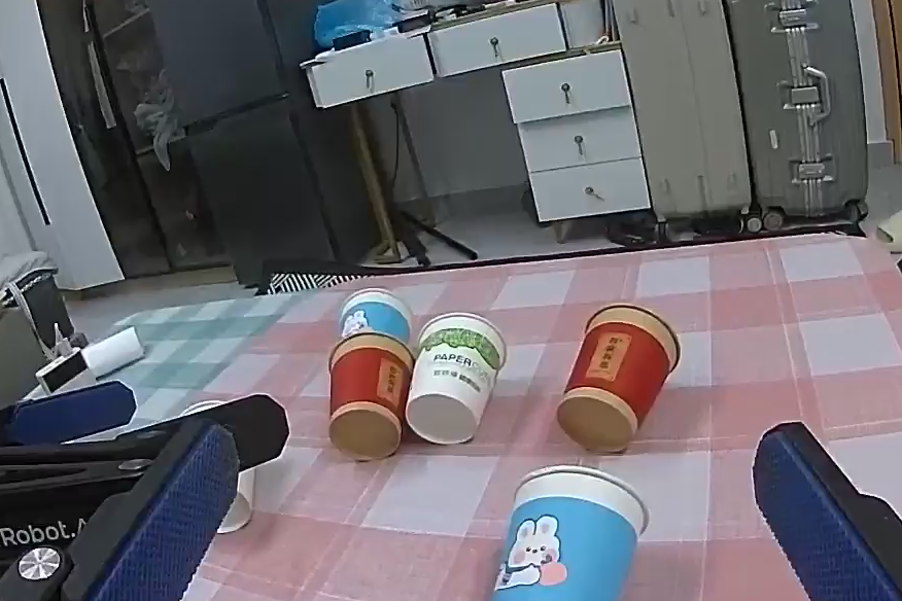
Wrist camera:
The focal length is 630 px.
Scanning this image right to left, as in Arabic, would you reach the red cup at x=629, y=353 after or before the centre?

before

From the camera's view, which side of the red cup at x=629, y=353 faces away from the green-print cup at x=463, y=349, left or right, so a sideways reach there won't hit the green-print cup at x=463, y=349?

right

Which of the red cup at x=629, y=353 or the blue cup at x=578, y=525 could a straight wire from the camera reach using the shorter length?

the blue cup

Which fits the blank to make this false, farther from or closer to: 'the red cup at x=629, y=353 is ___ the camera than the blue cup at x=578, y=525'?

closer to

